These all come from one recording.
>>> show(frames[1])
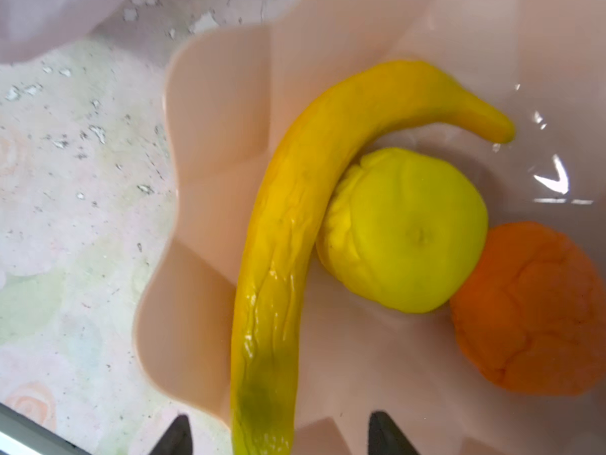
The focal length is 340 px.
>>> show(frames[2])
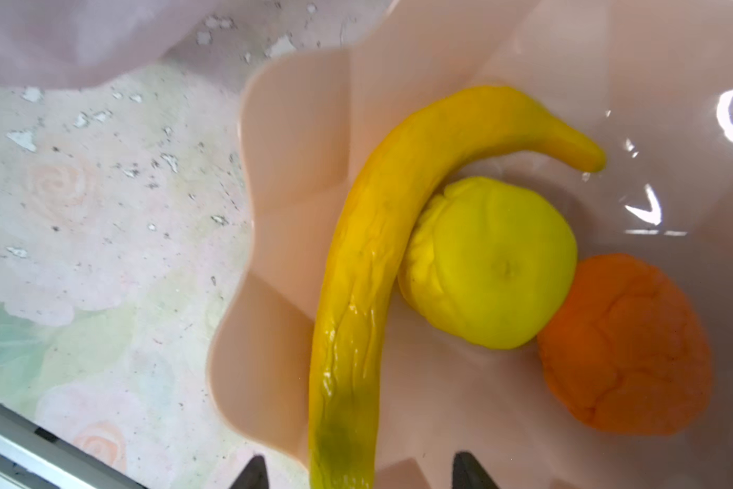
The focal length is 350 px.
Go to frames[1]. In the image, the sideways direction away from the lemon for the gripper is left.
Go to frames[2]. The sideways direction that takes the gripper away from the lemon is left.
